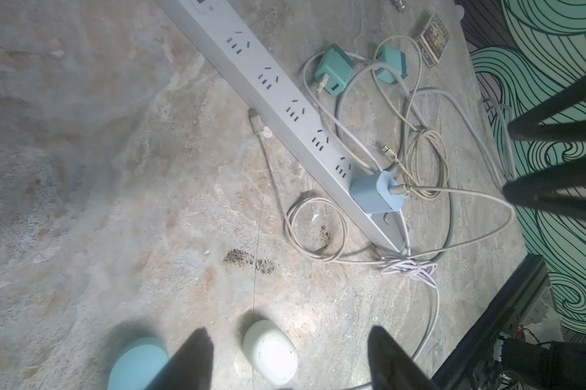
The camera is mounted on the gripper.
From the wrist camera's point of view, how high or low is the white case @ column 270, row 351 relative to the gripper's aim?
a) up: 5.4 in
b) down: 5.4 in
b) down: 5.4 in

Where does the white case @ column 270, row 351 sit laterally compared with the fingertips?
left: 0.7 in

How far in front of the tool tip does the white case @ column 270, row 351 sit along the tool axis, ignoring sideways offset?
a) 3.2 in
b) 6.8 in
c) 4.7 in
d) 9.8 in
a) 3.2 in

